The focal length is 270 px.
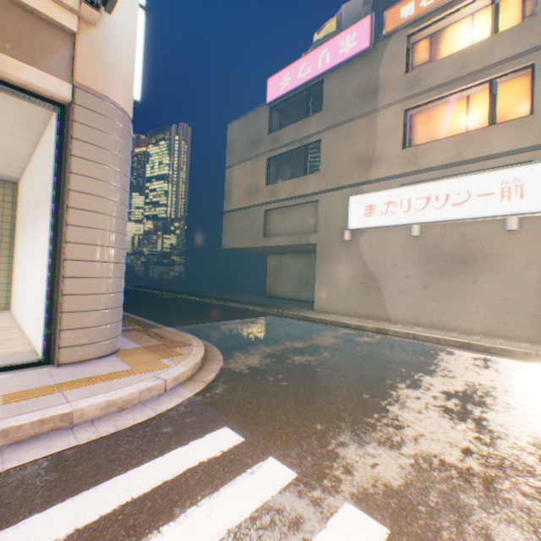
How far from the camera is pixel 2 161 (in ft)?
24.5

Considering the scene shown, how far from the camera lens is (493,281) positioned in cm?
854

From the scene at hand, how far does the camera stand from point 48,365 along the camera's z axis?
4320 millimetres

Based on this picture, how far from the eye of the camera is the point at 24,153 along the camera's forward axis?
6.84m

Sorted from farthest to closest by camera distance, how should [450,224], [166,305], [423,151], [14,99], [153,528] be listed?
[166,305] → [423,151] → [450,224] → [14,99] → [153,528]

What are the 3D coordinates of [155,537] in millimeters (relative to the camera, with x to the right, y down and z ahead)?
(-775, 1804, 1830)

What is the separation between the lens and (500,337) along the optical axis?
329 inches

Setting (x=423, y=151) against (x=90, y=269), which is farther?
(x=423, y=151)

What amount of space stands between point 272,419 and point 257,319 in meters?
7.53

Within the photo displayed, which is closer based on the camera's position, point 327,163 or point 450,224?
point 450,224

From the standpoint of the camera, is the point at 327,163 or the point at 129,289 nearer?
the point at 327,163

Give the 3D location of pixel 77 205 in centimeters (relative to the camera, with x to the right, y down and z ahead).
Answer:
(-312, -104, 437)

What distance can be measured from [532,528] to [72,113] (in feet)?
23.7

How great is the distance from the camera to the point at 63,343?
4281 mm

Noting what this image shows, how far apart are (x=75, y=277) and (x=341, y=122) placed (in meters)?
12.5

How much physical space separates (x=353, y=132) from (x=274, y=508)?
523 inches

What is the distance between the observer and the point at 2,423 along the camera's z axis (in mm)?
2697

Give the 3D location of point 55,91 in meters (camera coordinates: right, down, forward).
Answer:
(-3.33, -2.77, 4.18)

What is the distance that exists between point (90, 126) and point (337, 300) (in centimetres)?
1049

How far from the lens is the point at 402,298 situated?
10344 mm

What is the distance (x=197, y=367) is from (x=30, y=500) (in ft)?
9.38

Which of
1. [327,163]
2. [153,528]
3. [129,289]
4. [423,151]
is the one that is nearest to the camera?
[153,528]

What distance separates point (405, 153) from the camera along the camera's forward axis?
34.5 feet
